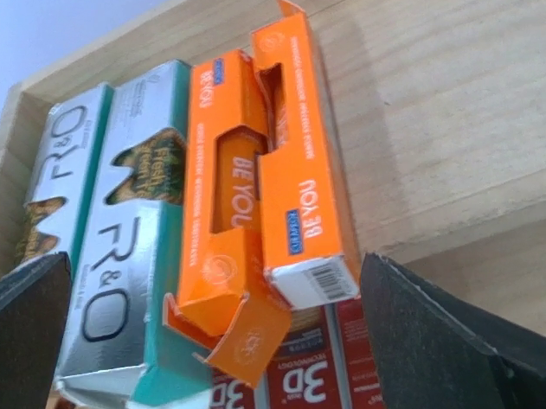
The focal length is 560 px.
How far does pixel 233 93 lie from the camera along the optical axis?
0.288 meters

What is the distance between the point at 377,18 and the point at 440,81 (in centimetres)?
6.9

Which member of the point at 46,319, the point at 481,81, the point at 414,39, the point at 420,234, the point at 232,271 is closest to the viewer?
the point at 46,319

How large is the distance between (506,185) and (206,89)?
0.155m

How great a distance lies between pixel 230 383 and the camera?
1.447 feet

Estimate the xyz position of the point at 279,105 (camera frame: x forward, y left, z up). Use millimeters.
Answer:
(288, -2, 51)

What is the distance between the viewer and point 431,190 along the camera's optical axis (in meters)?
0.256

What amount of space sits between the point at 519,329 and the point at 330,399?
1.081ft

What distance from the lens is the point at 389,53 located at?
315 mm

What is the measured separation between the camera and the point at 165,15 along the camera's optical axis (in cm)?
34.9

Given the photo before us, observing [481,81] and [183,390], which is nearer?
[183,390]

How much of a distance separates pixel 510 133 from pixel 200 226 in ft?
0.466

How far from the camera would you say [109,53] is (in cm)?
36.2

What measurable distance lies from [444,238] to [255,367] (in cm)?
9.7

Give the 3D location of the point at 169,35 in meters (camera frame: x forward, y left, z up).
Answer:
(0.358, 0.068, 0.110)

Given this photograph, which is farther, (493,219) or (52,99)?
(52,99)

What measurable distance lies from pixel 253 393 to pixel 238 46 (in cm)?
25.5

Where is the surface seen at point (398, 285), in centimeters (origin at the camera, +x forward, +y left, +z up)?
(12.1, -2.6, -1.7)

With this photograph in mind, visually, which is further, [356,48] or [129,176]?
[356,48]

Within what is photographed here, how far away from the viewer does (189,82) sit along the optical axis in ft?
1.072

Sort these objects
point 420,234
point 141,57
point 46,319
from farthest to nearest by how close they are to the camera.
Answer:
point 141,57, point 420,234, point 46,319

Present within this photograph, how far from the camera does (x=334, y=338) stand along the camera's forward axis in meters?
0.427

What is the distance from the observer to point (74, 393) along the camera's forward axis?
23.4 centimetres
